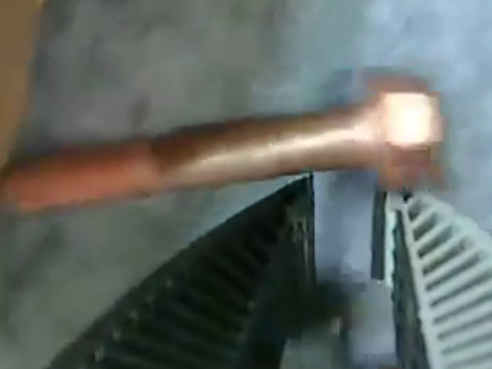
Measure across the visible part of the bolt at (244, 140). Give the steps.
Actual span ≈ 6.5 cm
Endpoints: (37, 153), (442, 129)
Span in pixels = sqrt((442 - 37)^2 + (153 - 129)^2) = 406 px
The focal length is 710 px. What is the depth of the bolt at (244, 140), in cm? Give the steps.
Depth = focal length * actual span / span in pixels = 710 * 6.5 / 406 = 11.4 cm
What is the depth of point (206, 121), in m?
0.112
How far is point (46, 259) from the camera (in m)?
0.125
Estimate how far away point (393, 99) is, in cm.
10.5
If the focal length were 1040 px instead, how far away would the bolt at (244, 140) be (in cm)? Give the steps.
Depth = focal length * actual span / span in pixels = 1040 * 6.5 / 406 = 16.7 cm
